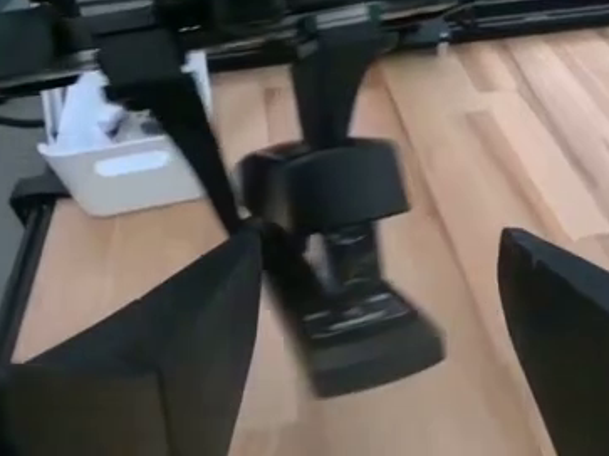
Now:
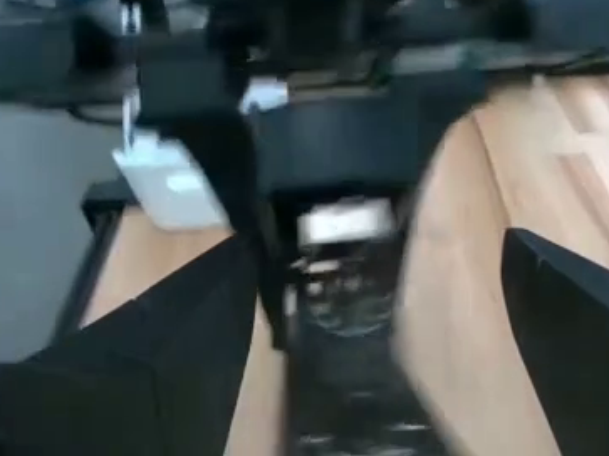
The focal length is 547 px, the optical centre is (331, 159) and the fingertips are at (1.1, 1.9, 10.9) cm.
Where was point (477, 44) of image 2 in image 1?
[373, 3]
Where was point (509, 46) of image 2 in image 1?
[397, 2]
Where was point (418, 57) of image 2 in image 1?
[333, 15]
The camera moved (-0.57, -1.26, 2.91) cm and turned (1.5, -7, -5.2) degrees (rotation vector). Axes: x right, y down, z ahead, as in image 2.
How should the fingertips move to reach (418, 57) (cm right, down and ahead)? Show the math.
In image 1: (333, 15)
Lens distortion: small
Without the rotation = (333, 15) rotated by (-1.5, 7, 5.2) degrees = (412, 33)
Shift in y = 33 - 57 = -24 px
Pixels from centre = 33 - 159 = -126 px
Depth = (focal length × move down - pixels from centre × move ahead) / shift = (547 × (-1.26) - (-126) × 2.91) / (-24) = (-689.22 - (-366.66)) / (-24) = -322.56 / (-24) = 13.4 cm
Right of the camera = (x - centre x) × depth / focal length = (418 - 331) × 13.4 / 547 = 2.1 cm
Down from the camera = (y - centre y) × depth / focal length = (57 - 159) × 13.4 / 547 = -2.5 cm
From the fingertips = (right, down, depth) - fingertips = (2.1, -2.5, 13.4) - (1.1, 1.9, 10.9) = (1.0, -4.4, 2.5) cm
Between the fingers? no
